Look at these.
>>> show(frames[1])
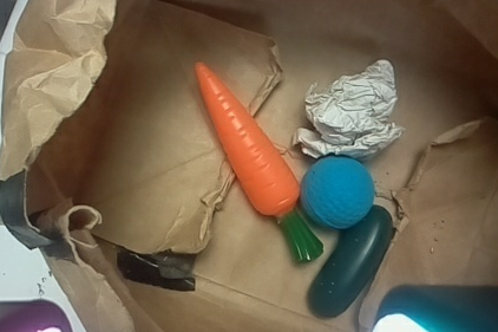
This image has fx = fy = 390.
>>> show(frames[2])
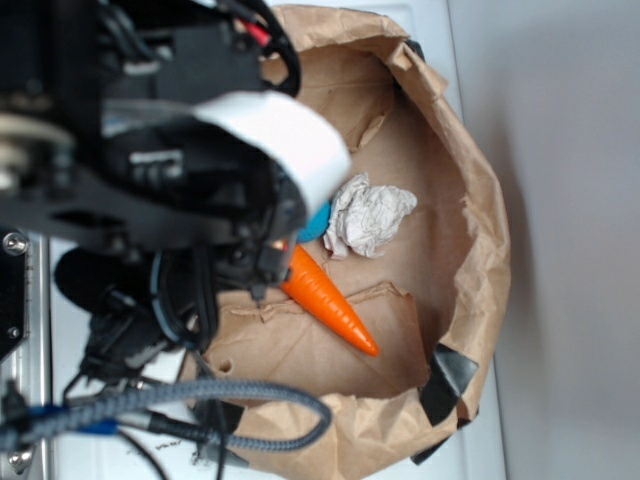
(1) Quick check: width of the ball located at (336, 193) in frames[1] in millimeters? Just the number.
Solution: 37
